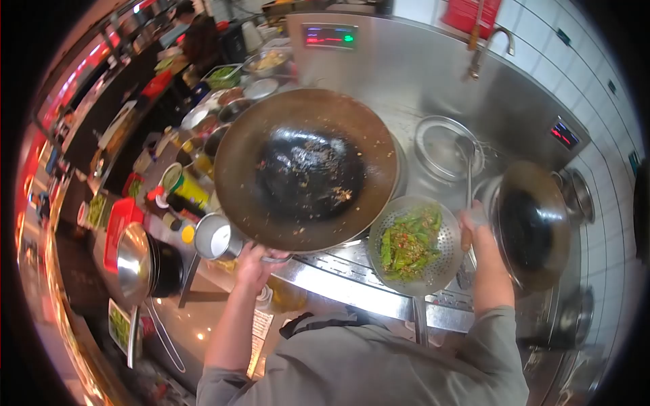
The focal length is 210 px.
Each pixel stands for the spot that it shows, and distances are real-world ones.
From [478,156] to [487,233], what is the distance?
1.470 ft

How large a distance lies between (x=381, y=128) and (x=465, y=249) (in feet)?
1.317

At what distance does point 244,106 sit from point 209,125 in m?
0.173

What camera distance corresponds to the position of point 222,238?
0.624 meters

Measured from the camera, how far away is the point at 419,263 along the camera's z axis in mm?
581

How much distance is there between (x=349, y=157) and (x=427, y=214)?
1.017 ft

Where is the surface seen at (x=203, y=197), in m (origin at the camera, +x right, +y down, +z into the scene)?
(-0.501, -0.056, 0.692)

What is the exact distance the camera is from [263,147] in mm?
631

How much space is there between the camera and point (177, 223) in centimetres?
68.1

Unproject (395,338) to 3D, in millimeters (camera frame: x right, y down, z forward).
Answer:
(117, 238, 331)

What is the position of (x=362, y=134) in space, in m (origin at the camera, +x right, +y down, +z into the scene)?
(0.090, -0.243, 0.616)

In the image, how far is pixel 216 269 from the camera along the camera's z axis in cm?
125.5

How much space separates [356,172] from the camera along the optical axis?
635 millimetres

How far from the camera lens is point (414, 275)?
0.585 meters

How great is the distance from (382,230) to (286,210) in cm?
29.7

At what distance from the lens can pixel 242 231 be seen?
18.95 inches

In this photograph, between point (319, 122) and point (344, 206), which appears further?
point (319, 122)

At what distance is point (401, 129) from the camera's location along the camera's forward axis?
0.831 meters

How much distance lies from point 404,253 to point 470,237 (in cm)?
20.8
